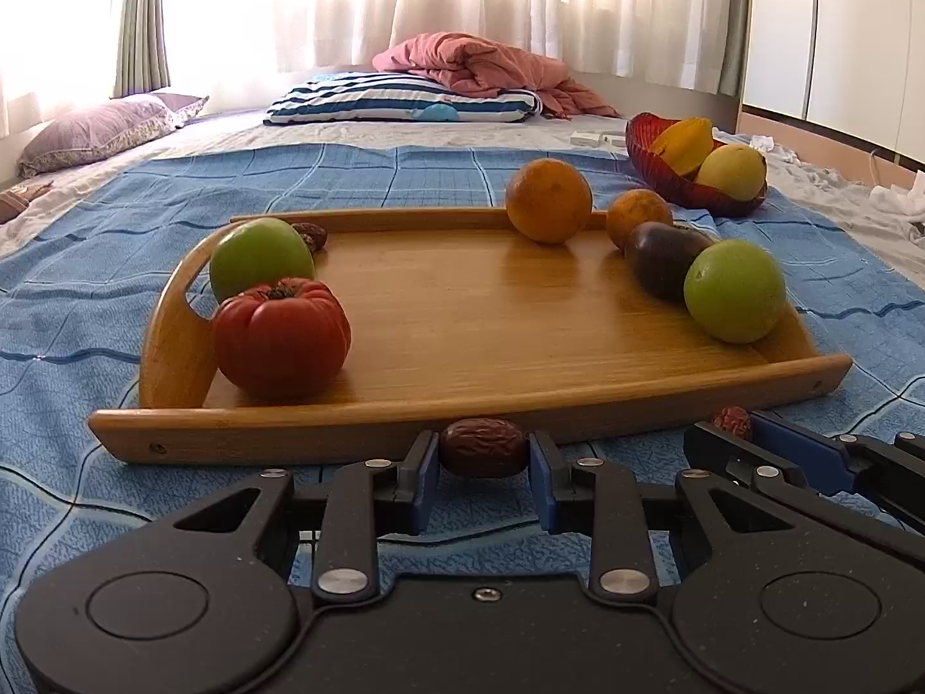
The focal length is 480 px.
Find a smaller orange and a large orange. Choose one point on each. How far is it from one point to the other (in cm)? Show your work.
Smaller orange: at (637, 205), depth: about 34.4 cm
Large orange: at (547, 194), depth: about 34.2 cm
Gap across the image: about 6.9 cm
Depth gap = 34.4 - 34.2 = 0.2 cm
Total distance = sqrt(gap across the image^2 + depth gap^2) = sqrt(6.9^2 + 0.2^2) = 6.9 cm
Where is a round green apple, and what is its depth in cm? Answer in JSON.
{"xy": [265, 249], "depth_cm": 22.3}
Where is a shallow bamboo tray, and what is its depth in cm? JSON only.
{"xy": [469, 319], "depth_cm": 26.6}
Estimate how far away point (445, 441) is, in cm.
14.9
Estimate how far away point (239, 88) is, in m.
1.413
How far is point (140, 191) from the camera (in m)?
0.472
